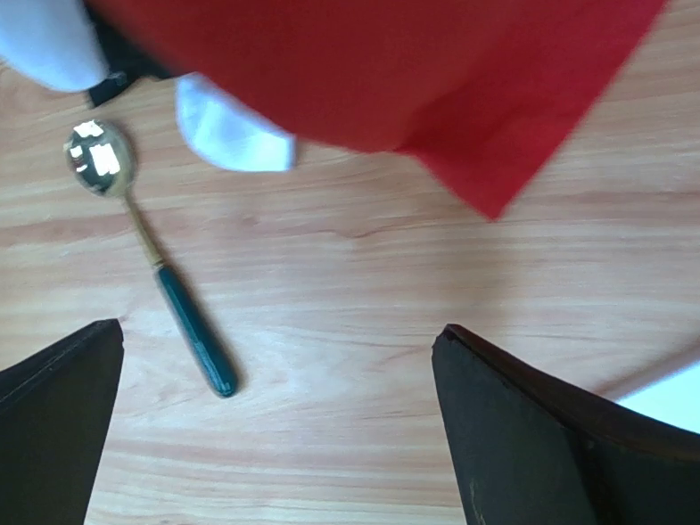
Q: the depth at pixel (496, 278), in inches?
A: It's about 11.7in away.
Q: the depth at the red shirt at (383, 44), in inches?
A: It's about 5.4in away.
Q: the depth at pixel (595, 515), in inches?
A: It's about 3.0in away.
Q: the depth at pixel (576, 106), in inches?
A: It's about 11.2in away.
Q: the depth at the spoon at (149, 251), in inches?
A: It's about 13.2in away.
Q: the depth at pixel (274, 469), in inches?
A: It's about 12.8in away.
